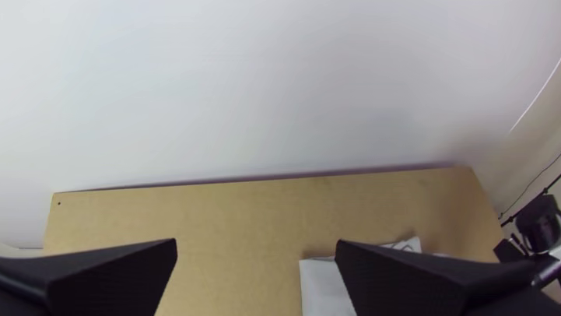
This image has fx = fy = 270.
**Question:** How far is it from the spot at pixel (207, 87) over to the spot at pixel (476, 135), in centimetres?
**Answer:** Approximately 79.6 centimetres.

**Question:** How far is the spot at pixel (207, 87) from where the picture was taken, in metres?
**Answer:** Approximately 0.363 metres.

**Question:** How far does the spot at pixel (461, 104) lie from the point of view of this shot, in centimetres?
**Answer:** Depth: 54.5 centimetres.

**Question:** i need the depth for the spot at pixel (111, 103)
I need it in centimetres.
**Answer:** Maybe 32.7 centimetres.

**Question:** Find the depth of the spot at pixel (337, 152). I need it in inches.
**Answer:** The depth is 22.5 inches.

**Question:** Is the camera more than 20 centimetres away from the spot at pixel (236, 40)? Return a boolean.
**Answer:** true

